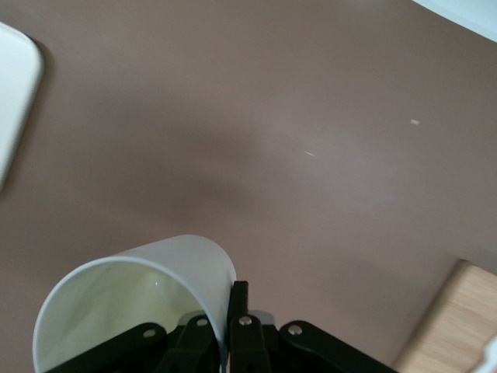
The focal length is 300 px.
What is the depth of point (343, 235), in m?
0.370
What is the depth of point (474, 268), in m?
0.351
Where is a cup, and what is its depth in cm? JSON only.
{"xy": [159, 281], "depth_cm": 20.2}
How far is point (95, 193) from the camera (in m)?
0.380
